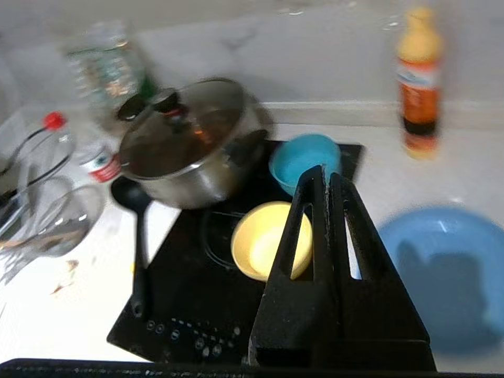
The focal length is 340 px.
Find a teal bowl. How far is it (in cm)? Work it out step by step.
Location: (302, 157)
Edges: (272, 175), (339, 145)
Span in the image = √((339 - 272)² + (175 - 145)²) = 73 px
Physical span ≈ 12.2 cm
Depth = focal length × physical span / span in the image = 340 × 12.2 / 73 = 56.8 cm
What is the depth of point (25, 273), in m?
0.67
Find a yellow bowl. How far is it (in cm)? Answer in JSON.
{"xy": [263, 239], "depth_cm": 53.6}
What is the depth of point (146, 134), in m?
0.62
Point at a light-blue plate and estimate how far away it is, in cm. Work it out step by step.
Location: (454, 272)
Edges: (434, 206), (499, 343)
Span in the image = √((499 - 434)² + (343 - 206)²) = 152 px
Physical span ≈ 18.2 cm
Depth = focal length × physical span / span in the image = 340 × 18.2 / 152 = 40.7 cm
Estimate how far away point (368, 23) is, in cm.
52.1
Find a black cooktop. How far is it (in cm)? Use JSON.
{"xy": [189, 310], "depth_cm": 51.0}
